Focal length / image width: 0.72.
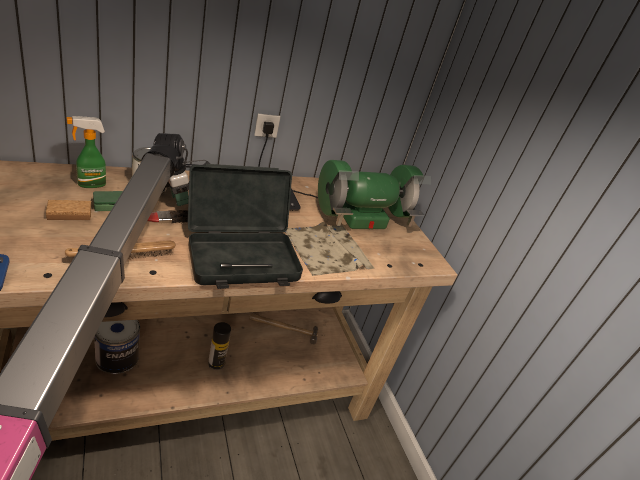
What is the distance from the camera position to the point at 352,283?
4.630 feet

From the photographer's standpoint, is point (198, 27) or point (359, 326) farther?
point (359, 326)

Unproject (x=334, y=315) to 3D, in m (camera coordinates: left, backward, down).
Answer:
(-0.068, -2.189, 0.355)

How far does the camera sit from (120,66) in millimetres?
1416

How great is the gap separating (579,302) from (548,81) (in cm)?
62.3

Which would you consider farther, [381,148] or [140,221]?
[381,148]

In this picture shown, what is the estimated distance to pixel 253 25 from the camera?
57.71 inches

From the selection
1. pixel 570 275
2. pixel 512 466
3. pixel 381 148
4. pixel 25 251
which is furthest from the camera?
pixel 381 148

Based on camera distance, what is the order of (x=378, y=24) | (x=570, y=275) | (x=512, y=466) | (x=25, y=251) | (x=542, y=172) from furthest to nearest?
(x=378, y=24) → (x=512, y=466) → (x=542, y=172) → (x=570, y=275) → (x=25, y=251)

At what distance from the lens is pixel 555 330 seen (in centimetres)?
130.0

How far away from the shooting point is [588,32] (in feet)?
3.96

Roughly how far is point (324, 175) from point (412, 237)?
0.39 metres

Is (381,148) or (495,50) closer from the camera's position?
(495,50)

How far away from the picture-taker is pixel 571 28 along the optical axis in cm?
125.2

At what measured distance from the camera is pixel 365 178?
1562 mm

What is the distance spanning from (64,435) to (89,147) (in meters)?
0.94

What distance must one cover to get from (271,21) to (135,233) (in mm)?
832

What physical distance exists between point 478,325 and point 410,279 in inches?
12.31

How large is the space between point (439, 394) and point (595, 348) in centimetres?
70.9

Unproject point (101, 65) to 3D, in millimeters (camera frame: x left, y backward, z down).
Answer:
(657, -1398, -525)

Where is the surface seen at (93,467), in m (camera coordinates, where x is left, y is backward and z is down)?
(0.794, -1.630, 0.797)

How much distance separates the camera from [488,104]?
1536mm

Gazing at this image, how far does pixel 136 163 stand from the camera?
1446 mm
